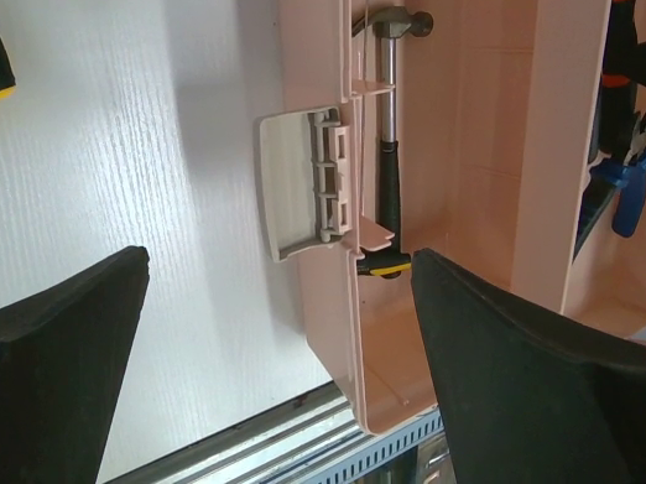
Question: Camera's-eye view: which sideways move, right or left, would carry the gripper clear of the hammer seen at column 385, row 144?
Options: left | right
Answer: left

Question: If the image's left-right axis were kept as is, which side of the blue pliers seen at column 631, row 175 would the hammer seen at column 385, row 144 be on: right or left?
Options: left | right
Answer: left

